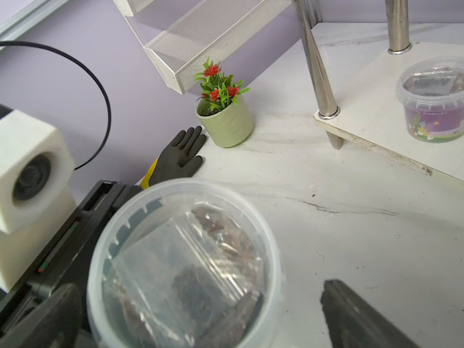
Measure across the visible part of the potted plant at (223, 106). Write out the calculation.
Actual size ≈ 16.2 cm
Opposite edges: (217, 63), (229, 146)
Size in pixels = √((229 - 217)² + (146 - 63)²) = 84 px
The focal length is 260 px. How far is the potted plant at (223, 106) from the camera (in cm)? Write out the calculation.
Distance = focal length × actual size / size in pixels = 260 × 16.2 / 84 = 50.1 cm
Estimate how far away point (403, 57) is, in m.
0.398
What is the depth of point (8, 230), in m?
0.092
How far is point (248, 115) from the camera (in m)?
0.545
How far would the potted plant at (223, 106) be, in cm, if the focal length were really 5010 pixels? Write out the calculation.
Distance = focal length × actual size / size in pixels = 5010 × 16.2 / 84 = 966.2 cm
